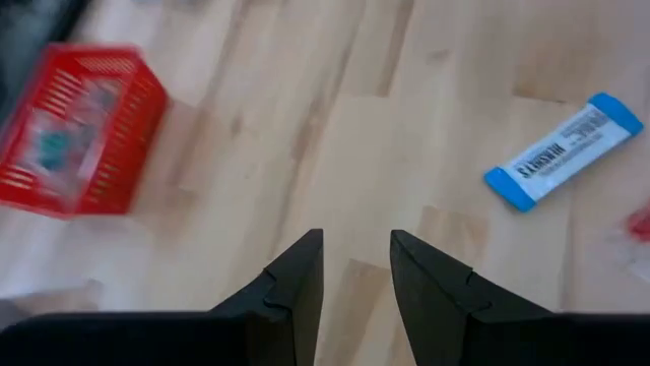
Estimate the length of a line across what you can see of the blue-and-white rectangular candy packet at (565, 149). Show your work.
Actual size ≈ 9.5 cm
Opposite edges: (501, 196), (626, 106)
Size in pixels = √((626 - 501)² + (196 - 106)²) = 154 px
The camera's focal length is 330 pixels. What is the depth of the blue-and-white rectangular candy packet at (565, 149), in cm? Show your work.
Distance = focal length × actual size / size in pixels = 330 × 9.5 / 154 = 20.4 cm
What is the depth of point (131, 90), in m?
0.273
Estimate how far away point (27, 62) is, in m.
0.380
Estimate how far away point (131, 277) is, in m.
0.275
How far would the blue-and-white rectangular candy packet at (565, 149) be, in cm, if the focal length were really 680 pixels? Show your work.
Distance = focal length × actual size / size in pixels = 680 × 9.5 / 154 = 41.9 cm
